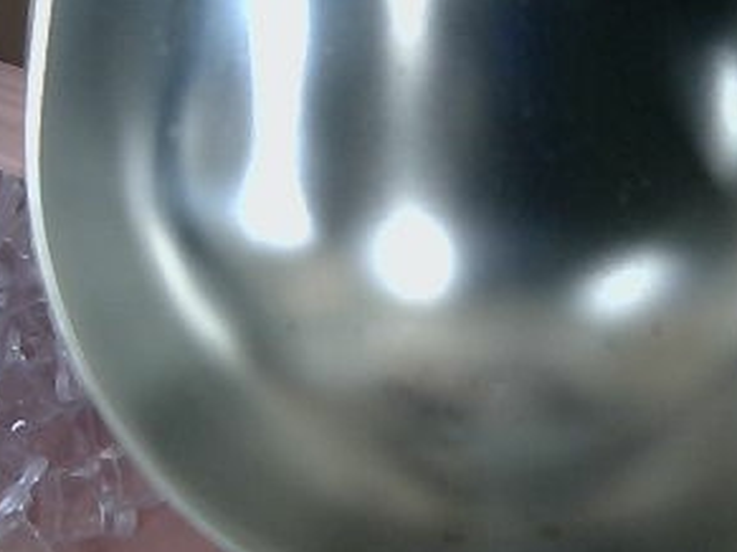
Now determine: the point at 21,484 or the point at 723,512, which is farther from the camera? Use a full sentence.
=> Between the point at 21,484 and the point at 723,512, the greater distance from the camera belongs to the point at 21,484.
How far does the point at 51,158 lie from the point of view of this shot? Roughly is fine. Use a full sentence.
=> In this image, the depth of the point at 51,158 is roughly 128 mm.
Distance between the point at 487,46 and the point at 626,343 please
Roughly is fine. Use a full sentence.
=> In the real scene, the point at 487,46 and the point at 626,343 are separated by 37 mm, point to point.
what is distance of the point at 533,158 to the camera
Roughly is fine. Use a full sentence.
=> The point at 533,158 is at a depth of 129 mm.
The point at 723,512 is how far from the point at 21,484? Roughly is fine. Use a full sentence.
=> The estimated distance from the point at 723,512 to the point at 21,484 is 285 mm.
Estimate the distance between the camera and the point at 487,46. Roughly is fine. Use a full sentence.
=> In camera coordinates, the point at 487,46 has a depth of 133 mm.
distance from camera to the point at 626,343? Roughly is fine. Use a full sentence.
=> Seen from the camera, the point at 626,343 lies at a depth of 126 mm.
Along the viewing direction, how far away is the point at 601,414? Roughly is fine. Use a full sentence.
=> The distance from the camera to the point at 601,414 is 124 mm.
